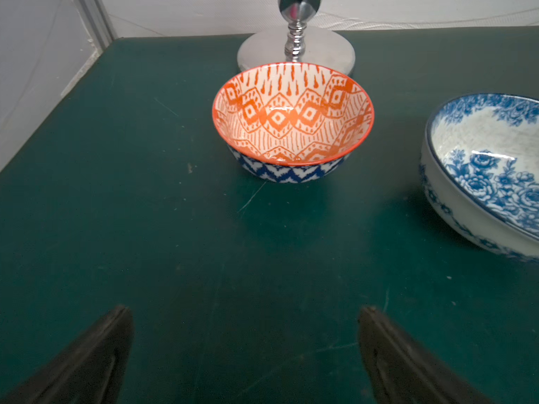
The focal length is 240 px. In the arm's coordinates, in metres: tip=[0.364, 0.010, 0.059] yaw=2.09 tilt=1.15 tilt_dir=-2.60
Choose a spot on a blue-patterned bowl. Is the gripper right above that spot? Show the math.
Blue-patterned bowl: pixel (502, 168)
Spot straight below the gripper: (251, 341)
Gap right in the image: about 0.198 m
Gap up in the image: about 0.105 m
Image right, in the arm's axes = (cos(yaw), sin(yaw)) = (cos(2.09), sin(2.09)) = (-0.496, 0.868)
Image up, in the arm's axes = (-sin(yaw), cos(yaw)) = (-0.868, -0.496)
Move = gap right * image right + gap up * image up = 0.198 * (-0.496, 0.868) + 0.105 * (-0.868, -0.496) = (-0.189, 0.120) m
New position = tip + move = (0.364, 0.010) + (-0.189, 0.120) = (0.175, 0.130) m
Distance to move = sqrt((-0.189)^2 + 0.120^2) = 0.224 m
Lined up (within 0.02 m)? 0.224 >= 0.02, so no
